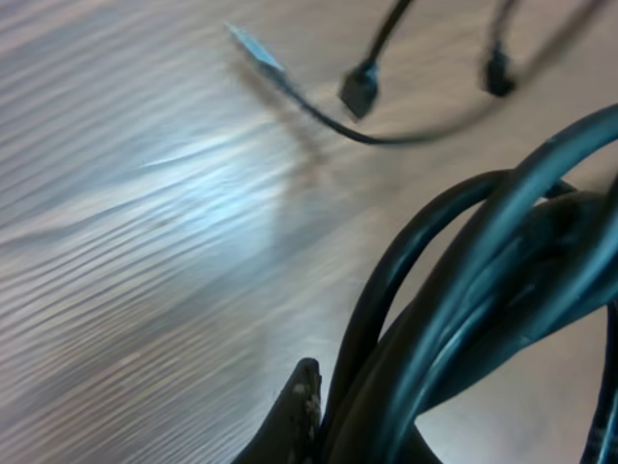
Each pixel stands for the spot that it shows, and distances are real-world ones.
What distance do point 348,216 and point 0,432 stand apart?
0.663 feet

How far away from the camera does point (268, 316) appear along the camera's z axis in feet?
0.80

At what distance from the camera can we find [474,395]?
27.0cm

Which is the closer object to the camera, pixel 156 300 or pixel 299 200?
pixel 156 300

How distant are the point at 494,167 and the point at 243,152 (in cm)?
17.8

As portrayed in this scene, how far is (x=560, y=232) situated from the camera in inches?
2.88

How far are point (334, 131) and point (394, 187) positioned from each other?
5.3 centimetres

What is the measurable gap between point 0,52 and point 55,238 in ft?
0.32

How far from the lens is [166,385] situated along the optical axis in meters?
0.23

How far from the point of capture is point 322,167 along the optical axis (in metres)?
0.26

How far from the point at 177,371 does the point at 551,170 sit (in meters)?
0.21

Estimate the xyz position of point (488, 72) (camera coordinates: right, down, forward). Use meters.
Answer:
(0.135, -0.120, 0.304)

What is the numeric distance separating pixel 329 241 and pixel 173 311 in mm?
95

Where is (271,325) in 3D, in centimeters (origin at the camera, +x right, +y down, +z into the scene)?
(-2.0, 5.3, 24.2)

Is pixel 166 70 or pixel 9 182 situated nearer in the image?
pixel 9 182

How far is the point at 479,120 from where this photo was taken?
11.66 inches

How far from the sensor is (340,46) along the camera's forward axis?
27.4cm

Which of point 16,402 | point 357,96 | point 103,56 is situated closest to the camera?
point 16,402

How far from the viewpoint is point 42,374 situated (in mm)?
212

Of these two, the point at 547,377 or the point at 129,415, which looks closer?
the point at 129,415

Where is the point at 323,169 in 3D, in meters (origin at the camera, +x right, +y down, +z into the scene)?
(0.010, -0.038, 0.261)

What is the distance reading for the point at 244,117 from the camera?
252 millimetres

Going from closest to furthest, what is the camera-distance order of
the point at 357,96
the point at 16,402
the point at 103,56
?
the point at 16,402 → the point at 103,56 → the point at 357,96
